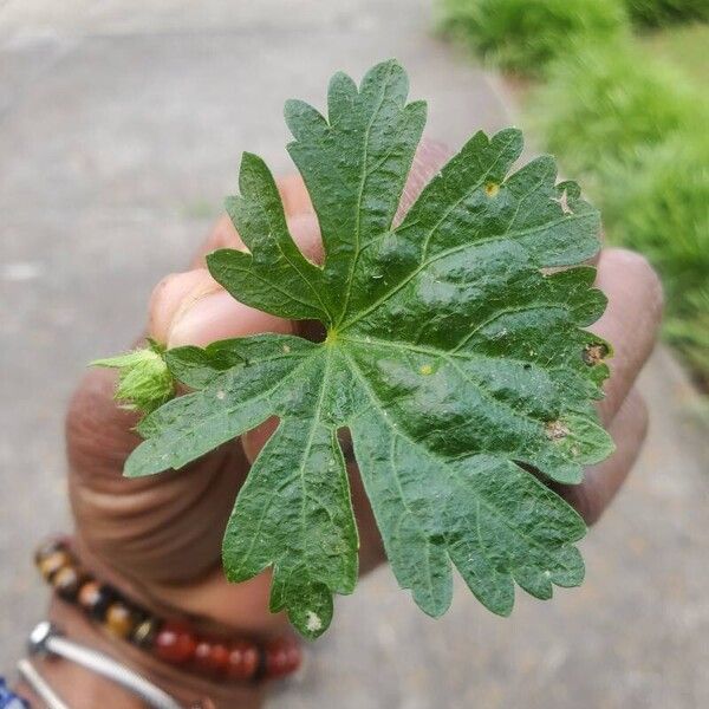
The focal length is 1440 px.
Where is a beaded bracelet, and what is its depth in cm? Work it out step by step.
Location: (160, 629)
Edge pixels: (34, 560), (290, 674)
Apparent size = √((290 - 34)² + (674 - 560)²) = 280 px
Actual size ≈ 6.2 cm
Distance = focal length × actual size / apparent size = 1440 × 6.2 / 280 = 31.9 cm
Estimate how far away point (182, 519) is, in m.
0.312
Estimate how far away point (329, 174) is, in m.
0.222
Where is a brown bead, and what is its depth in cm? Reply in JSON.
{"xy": [174, 644], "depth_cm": 31.7}
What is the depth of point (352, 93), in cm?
22.2
